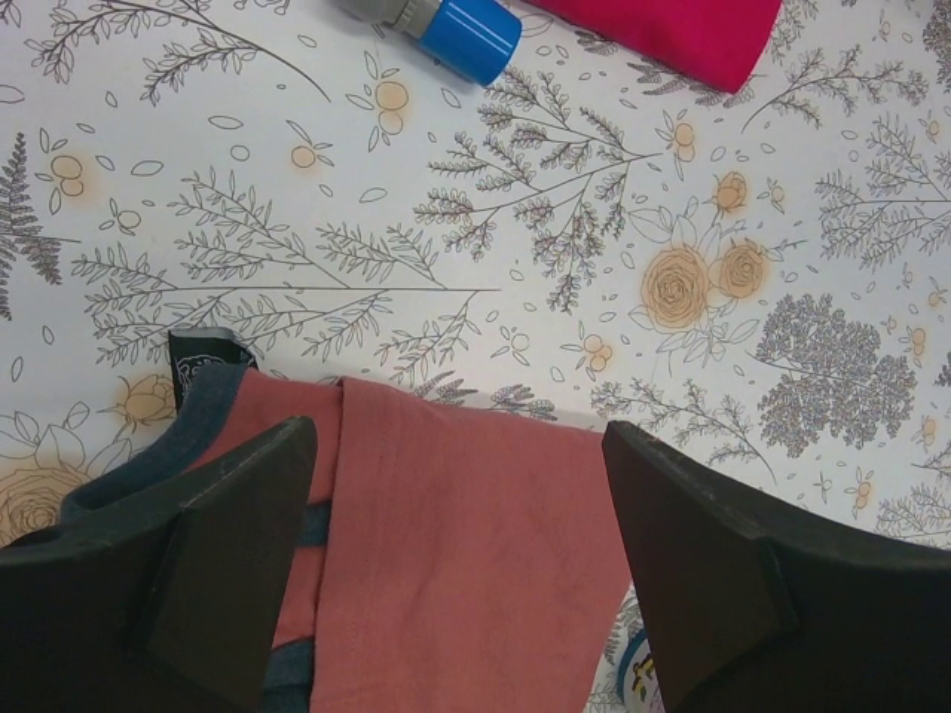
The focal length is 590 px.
Hey, is the hand aimed at the blue pen cap at 473,36 to within about 0.03 metres?
A) No
B) Yes
-> A)
The red cloth at 711,40 sits on which side of the fingers, left or right?
A) right
B) left
-> A)
Can you tell how far the red cloth at 711,40 is from the camera?
A) 0.709 metres
B) 0.253 metres
C) 0.423 metres
D) 0.151 metres
-> B)
Would the hand remain short of the blue pen cap at 473,36 following a 0.23 metres forward move along its axis?
A) Yes
B) No
-> B)
